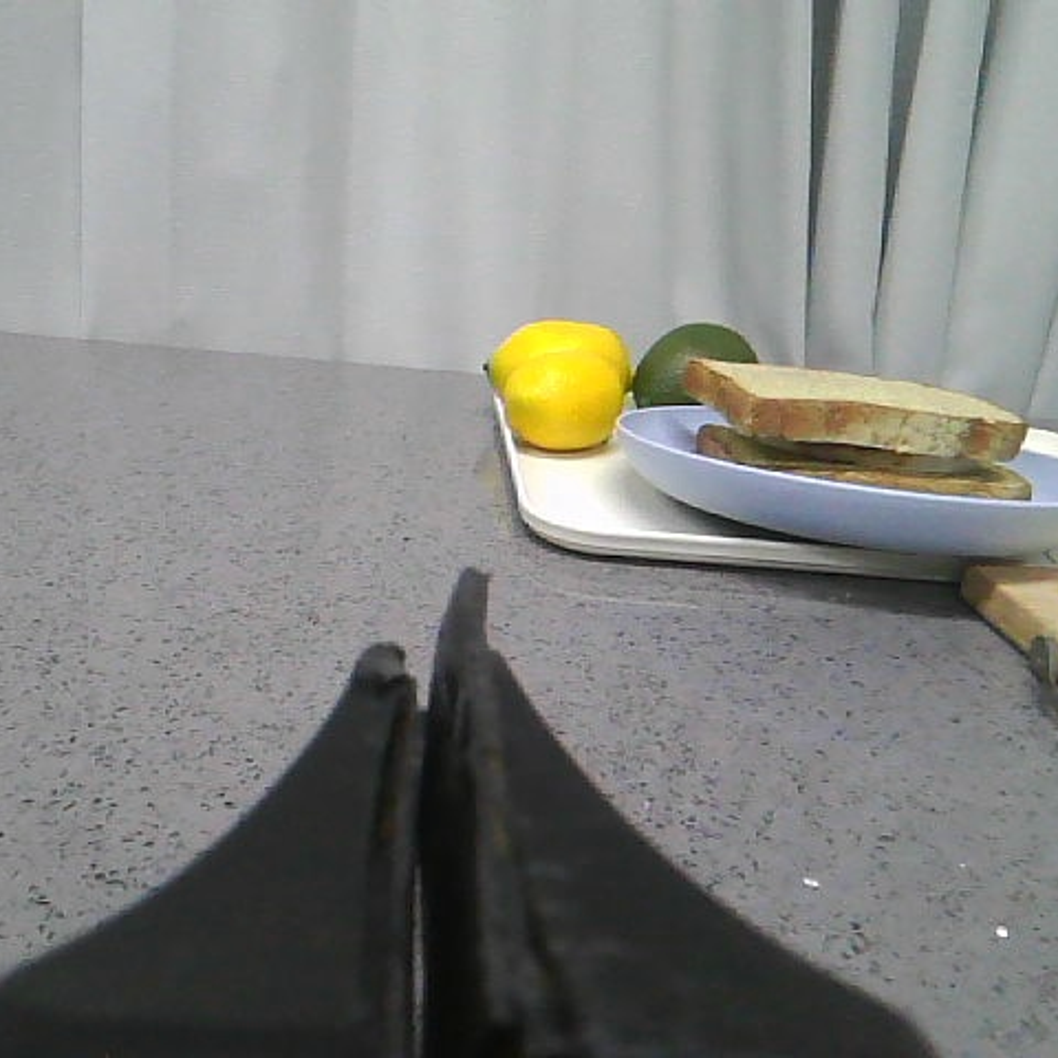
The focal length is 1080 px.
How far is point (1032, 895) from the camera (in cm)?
27.0
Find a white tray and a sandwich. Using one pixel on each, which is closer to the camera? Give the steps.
White tray: pixel (585, 501), depth ~ 52.8 cm
Sandwich: pixel (801, 419), depth ~ 47.2 cm
Comparison: 47.2 < 52.8
Closer to the camera: sandwich
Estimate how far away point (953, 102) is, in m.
0.75
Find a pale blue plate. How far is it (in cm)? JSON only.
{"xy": [761, 494], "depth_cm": 43.8}
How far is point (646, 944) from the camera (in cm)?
6.6
